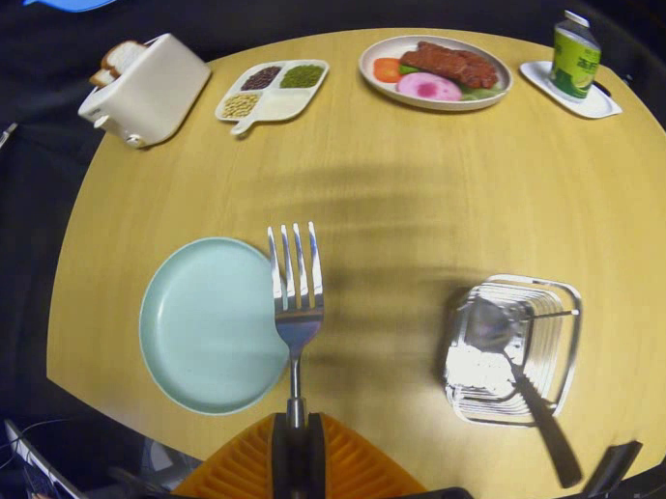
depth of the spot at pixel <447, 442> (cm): 21.3
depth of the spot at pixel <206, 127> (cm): 44.1
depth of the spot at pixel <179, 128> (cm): 46.6
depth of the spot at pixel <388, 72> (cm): 36.6
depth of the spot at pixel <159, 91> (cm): 38.7
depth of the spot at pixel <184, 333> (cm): 31.4
